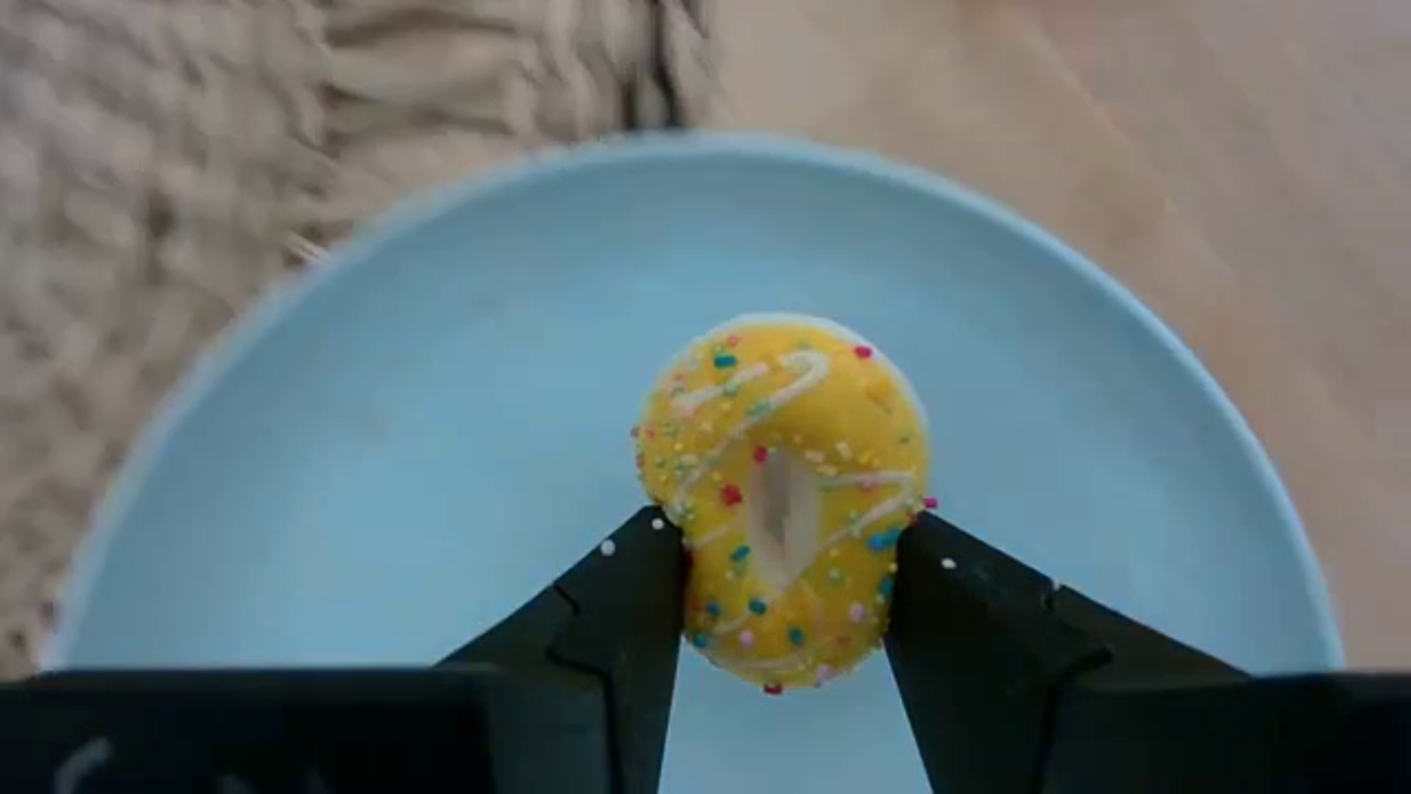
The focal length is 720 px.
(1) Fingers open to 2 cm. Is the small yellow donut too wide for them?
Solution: yes
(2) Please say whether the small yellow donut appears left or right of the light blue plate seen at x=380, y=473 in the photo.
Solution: right
